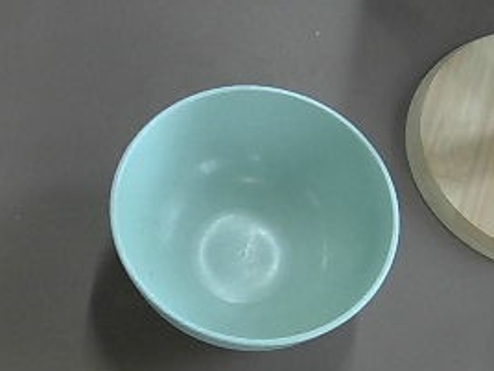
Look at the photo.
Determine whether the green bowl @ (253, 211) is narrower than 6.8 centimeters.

nope

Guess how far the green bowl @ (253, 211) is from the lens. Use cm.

44.1

